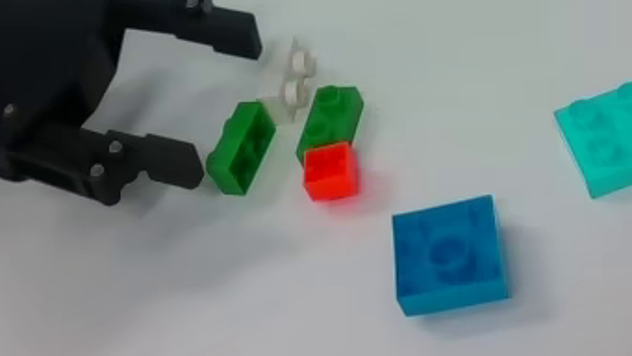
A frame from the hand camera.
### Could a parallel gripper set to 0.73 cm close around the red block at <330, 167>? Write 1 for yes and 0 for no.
0

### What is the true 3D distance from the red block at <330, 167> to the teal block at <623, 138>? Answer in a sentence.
The segment joining the red block at <330, 167> and the teal block at <623, 138> has a length of 9.6 cm.

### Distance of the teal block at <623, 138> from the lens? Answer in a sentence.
The distance from the camera to the teal block at <623, 138> is 34.6 cm.

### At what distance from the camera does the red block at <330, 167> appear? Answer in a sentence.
In camera coordinates, the red block at <330, 167> has a depth of 37.9 cm.

